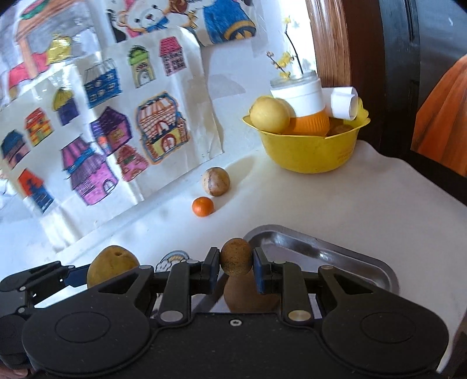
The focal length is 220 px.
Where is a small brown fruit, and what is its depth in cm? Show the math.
Position in the image: (235, 259)
Endpoints: (236, 238), (236, 276)
Span in the image = 276 − 238 = 38 px
Physical span ≈ 2.4 cm
Depth = focal length × physical span ÷ span in the image = 220 × 2.4 ÷ 38 = 13.9 cm
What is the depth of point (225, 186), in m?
0.373
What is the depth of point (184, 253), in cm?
30.8
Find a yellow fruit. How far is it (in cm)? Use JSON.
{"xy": [114, 261], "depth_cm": 16.9}
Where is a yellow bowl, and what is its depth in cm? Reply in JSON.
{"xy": [305, 154], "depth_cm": 30.9}
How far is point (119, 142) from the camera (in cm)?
29.7
